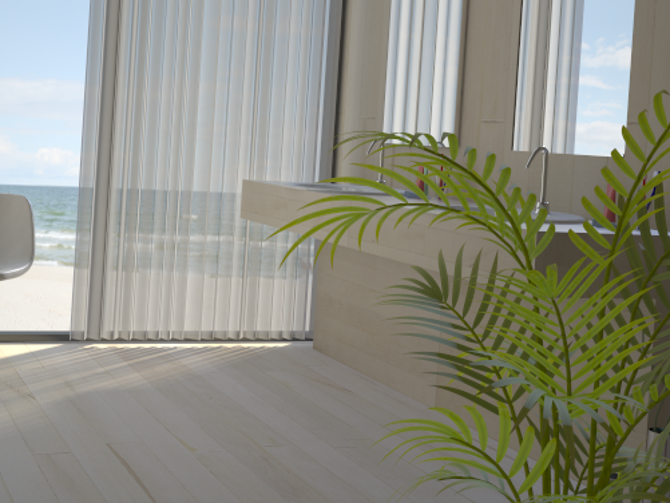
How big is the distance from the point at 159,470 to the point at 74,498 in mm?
359

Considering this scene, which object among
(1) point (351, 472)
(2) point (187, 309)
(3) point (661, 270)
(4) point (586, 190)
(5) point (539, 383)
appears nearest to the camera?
(5) point (539, 383)

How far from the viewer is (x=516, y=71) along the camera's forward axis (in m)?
4.24

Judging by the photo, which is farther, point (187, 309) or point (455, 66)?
point (187, 309)

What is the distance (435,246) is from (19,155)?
12.2 m

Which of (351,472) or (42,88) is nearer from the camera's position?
(351,472)

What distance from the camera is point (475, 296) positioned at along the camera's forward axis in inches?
166

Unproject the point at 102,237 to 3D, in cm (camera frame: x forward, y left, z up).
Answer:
(520, 103, 6)

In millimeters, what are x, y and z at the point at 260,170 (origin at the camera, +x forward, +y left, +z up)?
(5468, 347, 376)

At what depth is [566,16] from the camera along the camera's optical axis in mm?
3965

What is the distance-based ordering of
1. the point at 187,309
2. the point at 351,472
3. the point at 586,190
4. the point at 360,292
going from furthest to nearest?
the point at 187,309, the point at 360,292, the point at 586,190, the point at 351,472

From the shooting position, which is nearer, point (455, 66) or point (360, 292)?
point (455, 66)

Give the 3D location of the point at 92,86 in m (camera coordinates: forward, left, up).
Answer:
(5.11, 1.06, 0.72)

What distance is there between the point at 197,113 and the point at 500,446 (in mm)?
3717

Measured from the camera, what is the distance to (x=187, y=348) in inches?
211

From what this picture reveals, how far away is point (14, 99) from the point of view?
1488 centimetres

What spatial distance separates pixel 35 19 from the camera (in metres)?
14.8

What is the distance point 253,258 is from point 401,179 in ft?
12.0

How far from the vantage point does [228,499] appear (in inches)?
127

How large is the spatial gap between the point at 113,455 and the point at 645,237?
211cm

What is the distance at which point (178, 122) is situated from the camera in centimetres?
528

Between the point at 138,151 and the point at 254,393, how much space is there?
132 centimetres

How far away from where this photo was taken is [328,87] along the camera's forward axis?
5551 millimetres
